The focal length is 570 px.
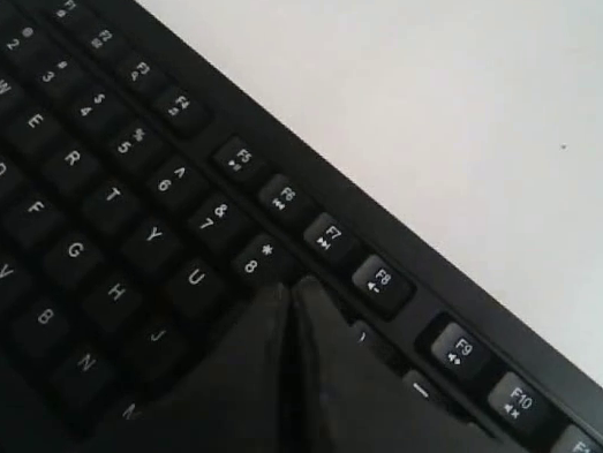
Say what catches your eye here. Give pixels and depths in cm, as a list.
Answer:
- keyboard (65, 172): 17.8 cm

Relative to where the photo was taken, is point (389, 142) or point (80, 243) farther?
point (389, 142)

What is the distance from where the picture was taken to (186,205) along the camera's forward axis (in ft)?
0.576

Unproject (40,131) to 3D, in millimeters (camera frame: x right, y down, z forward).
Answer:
(-85, -31, 182)

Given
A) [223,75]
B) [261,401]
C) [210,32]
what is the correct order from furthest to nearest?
1. [210,32]
2. [223,75]
3. [261,401]

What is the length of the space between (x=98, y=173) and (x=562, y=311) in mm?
155

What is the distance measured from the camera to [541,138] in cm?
20.6

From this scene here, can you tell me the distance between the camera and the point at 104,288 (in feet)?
0.551

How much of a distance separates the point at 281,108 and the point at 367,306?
79 millimetres

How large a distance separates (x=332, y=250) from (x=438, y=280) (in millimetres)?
33

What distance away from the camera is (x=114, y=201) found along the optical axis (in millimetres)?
176

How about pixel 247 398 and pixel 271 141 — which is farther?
pixel 271 141

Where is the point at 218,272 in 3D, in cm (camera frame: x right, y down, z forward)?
(-2.5, 1.4, 17.0)

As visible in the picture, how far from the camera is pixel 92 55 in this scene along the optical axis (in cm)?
19.1

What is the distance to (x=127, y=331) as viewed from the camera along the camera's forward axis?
16.4cm

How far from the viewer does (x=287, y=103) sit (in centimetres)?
20.6

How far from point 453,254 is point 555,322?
3.7 cm

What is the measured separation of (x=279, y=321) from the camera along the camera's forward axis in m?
0.098
